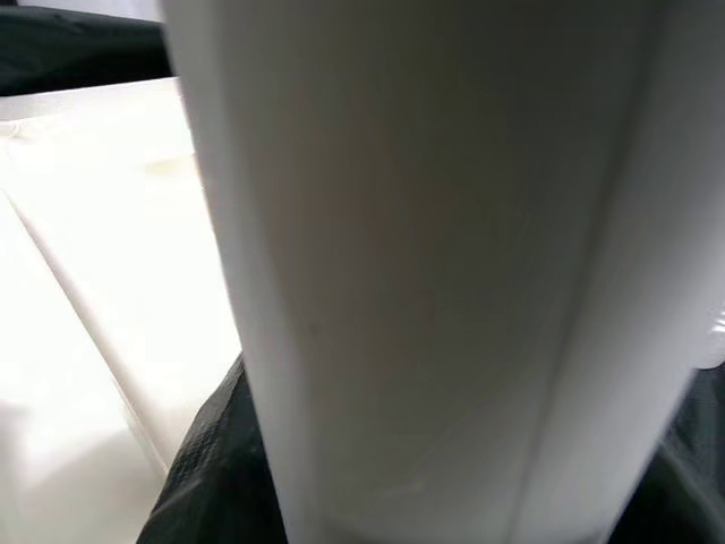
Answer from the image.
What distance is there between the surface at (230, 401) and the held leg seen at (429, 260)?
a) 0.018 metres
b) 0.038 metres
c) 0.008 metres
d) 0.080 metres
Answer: b
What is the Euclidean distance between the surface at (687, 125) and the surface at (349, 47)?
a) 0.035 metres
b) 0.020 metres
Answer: a
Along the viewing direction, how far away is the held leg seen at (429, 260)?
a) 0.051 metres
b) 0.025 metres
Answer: a
